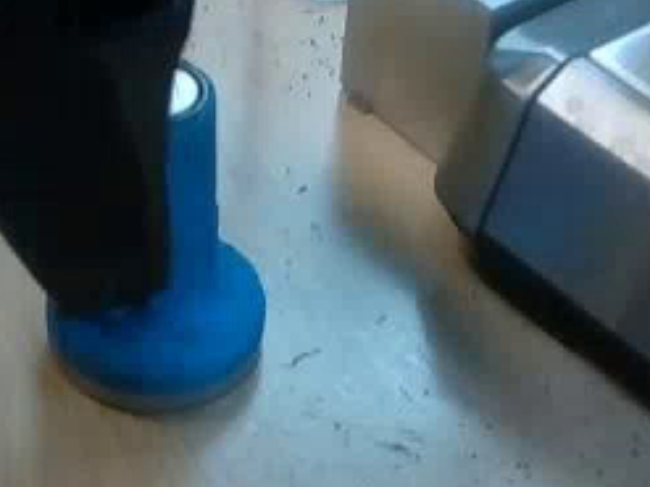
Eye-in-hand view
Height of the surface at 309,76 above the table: 0.0 cm
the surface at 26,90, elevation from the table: 12.1 cm
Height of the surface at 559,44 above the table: 5.4 cm
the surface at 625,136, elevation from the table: 5.3 cm
